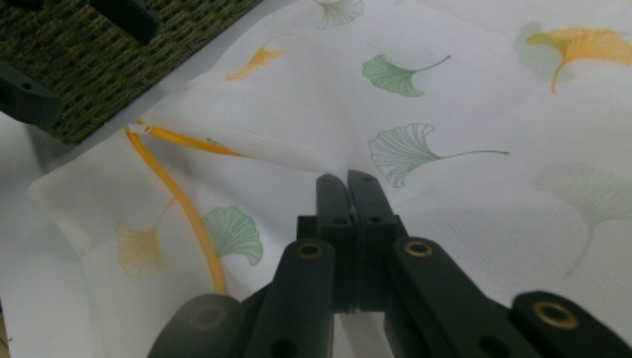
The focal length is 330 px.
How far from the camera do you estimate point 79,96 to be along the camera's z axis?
0.914ft

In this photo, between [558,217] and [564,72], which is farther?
[564,72]

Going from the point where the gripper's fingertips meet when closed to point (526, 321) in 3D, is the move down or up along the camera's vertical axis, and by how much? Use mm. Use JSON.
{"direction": "down", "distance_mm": 17}

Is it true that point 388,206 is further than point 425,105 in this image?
No

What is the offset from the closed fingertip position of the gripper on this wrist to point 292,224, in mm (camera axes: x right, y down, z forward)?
(-22, 21, 82)

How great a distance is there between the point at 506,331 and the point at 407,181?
0.477 ft

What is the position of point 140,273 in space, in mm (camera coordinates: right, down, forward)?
(-115, 62, 211)

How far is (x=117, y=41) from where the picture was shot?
273mm

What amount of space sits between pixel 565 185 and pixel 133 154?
291 millimetres

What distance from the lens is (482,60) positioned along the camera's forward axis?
0.701 feet

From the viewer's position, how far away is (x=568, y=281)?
5.73 inches

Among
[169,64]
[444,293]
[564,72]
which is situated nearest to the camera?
[444,293]

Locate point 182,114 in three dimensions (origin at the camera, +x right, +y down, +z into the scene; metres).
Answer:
(-0.084, -0.041, 0.203)

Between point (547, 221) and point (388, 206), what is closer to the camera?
point (388, 206)

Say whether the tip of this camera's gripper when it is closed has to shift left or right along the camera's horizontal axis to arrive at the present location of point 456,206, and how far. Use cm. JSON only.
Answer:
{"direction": "right", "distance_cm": 6.8}

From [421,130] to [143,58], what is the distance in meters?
0.250

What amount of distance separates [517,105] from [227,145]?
174 mm

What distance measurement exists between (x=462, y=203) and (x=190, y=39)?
0.280 meters

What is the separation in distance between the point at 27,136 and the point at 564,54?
0.465m

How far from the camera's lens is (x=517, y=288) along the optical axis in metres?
0.150

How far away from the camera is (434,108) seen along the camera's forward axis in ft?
0.681

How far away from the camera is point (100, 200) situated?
9.90 inches

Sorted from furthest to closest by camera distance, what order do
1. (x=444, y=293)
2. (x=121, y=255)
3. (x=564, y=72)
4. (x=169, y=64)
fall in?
(x=169, y=64), (x=121, y=255), (x=564, y=72), (x=444, y=293)

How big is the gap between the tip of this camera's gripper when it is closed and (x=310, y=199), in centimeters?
8.8

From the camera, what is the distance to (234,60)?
0.765 ft

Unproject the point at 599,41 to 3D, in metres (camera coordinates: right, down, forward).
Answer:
(0.174, -0.084, 0.197)

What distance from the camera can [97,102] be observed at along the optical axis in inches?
11.27
